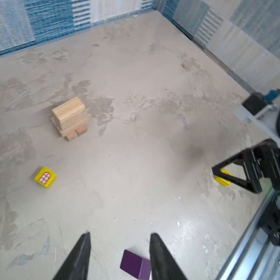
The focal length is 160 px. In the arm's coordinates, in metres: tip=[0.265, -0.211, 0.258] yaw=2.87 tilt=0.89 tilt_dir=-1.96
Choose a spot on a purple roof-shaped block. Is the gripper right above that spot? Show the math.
Purple roof-shaped block: pixel (135, 265)
Spot straight below the gripper: (101, 215)
Error right in the picture: about 0.063 m
Error up in the picture: about -0.074 m
Picture right, in the arm's axes = (cos(yaw), sin(yaw)) = (cos(2.87), sin(2.87)) = (-0.963, 0.268)
Picture up, in the arm's axes = (-sin(yaw), cos(yaw)) = (-0.268, -0.963)
Move = error right * picture right + error up * picture up = 0.063 * (-0.963, 0.268) + (-0.074) * (-0.268, -0.963) = (-0.041, 0.088) m
New position = tip + move = (0.265, -0.211) + (-0.041, 0.088) = (0.224, -0.123) m
Length of the move = sqrt((-0.041)^2 + 0.088^2) = 0.097 m
Lined up (within 0.02 m)? 0.097 >= 0.02, so no
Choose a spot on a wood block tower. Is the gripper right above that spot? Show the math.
Wood block tower: pixel (69, 118)
Spot straight below the gripper: (101, 215)
Error right in the picture: about -0.075 m
Error up in the picture: about 0.175 m
Picture right, in the arm's axes = (cos(yaw), sin(yaw)) = (cos(2.87), sin(2.87)) = (-0.963, 0.268)
Picture up, in the arm's axes = (-sin(yaw), cos(yaw)) = (-0.268, -0.963)
Move = error right * picture right + error up * picture up = -0.075 * (-0.963, 0.268) + 0.175 * (-0.268, -0.963) = (0.025, -0.189) m
New position = tip + move = (0.265, -0.211) + (0.025, -0.189) = (0.290, -0.400) m
Length of the move = sqrt(0.025^2 + (-0.189)^2) = 0.191 m
Lined up (within 0.02 m)? 0.191 >= 0.02, so no
